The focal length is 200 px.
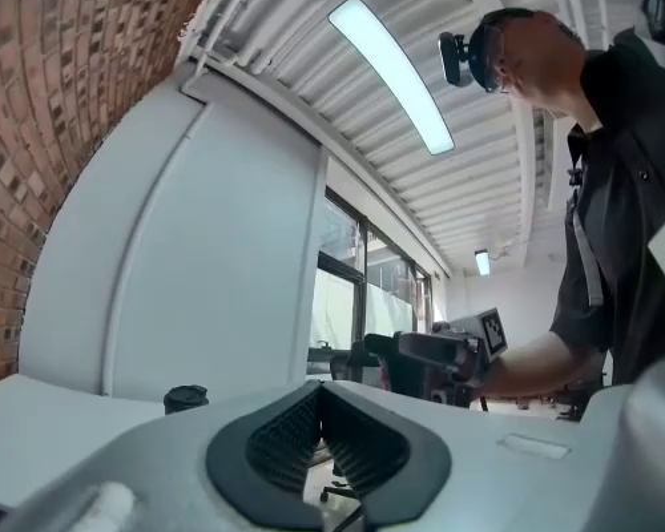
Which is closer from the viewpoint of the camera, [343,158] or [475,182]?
[343,158]

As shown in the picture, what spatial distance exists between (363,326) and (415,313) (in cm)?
179.5

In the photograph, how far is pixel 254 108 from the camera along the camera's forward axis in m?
1.22

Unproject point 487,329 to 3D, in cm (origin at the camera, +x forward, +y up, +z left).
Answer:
(20.6, -7.2, -18.9)

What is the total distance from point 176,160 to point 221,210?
346 millimetres

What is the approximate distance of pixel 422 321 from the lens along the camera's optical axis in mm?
3643

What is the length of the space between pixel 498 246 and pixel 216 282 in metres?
4.43

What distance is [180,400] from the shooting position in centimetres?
25.7

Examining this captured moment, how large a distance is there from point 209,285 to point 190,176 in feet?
1.85

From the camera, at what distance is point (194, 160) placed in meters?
0.85

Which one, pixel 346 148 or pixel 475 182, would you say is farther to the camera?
pixel 475 182

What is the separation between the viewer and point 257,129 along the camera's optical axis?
3.954 feet

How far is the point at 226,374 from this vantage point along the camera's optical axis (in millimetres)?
769

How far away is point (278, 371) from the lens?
97.1cm

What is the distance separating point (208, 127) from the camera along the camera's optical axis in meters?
0.93

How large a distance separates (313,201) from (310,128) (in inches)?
26.87

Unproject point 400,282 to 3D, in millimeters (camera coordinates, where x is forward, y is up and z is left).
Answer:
(3164, -257, -1104)

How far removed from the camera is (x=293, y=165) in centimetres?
139.1

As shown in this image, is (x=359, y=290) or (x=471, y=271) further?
(x=471, y=271)

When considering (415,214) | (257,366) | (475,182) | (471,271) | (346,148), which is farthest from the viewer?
(471,271)

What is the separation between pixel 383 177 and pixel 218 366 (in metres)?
2.40

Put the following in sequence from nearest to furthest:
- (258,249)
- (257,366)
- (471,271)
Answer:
(257,366) < (258,249) < (471,271)

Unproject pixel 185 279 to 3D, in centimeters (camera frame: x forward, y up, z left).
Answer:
(73.7, -5.0, 63.2)
